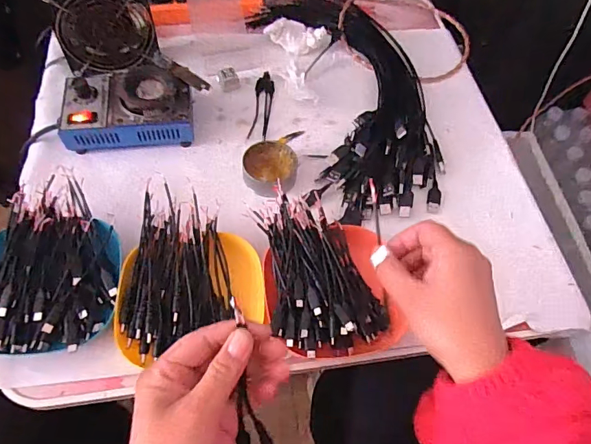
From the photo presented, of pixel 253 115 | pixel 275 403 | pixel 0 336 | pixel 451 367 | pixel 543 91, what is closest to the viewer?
pixel 451 367

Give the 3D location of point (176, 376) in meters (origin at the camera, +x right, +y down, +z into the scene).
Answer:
(-0.075, 0.097, 0.278)

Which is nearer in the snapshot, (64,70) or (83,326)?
(83,326)

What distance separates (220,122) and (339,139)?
0.15 metres

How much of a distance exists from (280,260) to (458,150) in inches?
11.58

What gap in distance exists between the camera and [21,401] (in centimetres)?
39.6

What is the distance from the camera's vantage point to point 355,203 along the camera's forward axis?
0.52m

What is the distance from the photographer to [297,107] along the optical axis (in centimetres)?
60.5

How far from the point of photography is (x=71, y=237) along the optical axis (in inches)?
17.80

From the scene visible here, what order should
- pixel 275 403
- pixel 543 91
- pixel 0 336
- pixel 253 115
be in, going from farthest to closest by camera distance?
pixel 543 91 → pixel 275 403 → pixel 253 115 → pixel 0 336

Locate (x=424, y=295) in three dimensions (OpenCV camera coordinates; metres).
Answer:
(0.094, 0.053, 0.325)

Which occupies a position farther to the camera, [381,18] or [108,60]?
[381,18]

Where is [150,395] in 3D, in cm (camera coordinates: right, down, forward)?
(-8.9, 10.7, 27.2)

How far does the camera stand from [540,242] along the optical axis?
51.0 cm

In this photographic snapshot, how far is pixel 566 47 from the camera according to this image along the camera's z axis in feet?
2.81

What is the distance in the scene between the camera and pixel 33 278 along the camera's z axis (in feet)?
1.40

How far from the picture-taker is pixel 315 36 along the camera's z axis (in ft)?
2.11

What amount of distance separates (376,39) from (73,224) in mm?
501

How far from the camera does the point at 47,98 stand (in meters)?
0.59

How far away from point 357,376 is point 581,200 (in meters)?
0.70

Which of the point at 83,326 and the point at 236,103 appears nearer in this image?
the point at 83,326

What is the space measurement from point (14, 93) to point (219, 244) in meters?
0.51

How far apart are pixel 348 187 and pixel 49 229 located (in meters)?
0.32
